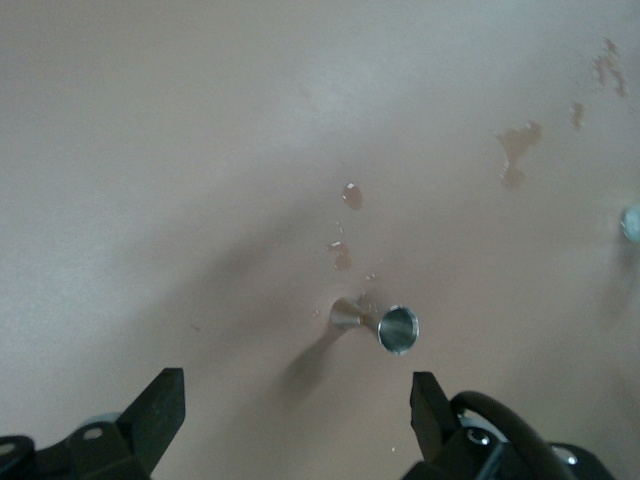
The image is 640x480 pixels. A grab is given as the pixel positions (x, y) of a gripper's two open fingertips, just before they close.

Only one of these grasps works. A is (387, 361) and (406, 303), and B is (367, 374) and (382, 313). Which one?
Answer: A

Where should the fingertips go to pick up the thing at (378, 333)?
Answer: [[380, 367], [389, 285]]

